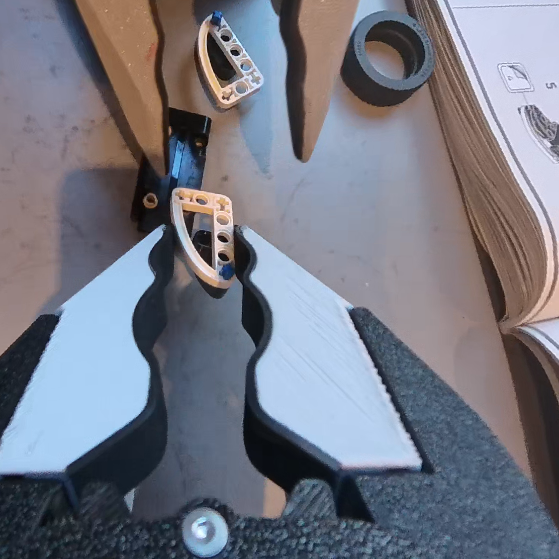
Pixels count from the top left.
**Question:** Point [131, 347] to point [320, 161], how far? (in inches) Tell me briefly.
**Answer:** The actual distance between point [131, 347] and point [320, 161] is close to 5.8 inches.

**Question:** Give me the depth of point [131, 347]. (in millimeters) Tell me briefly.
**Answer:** In this image, the depth of point [131, 347] is roughly 81 millimeters.

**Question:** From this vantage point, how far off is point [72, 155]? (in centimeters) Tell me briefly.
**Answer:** Relative to the camera, point [72, 155] sits at a depth of 16.2 centimeters.

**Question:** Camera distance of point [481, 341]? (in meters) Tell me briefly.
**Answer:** The camera is separated from point [481, 341] by 0.215 meters.

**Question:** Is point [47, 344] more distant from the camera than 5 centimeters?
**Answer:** Yes

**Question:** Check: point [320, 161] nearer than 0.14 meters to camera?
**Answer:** No

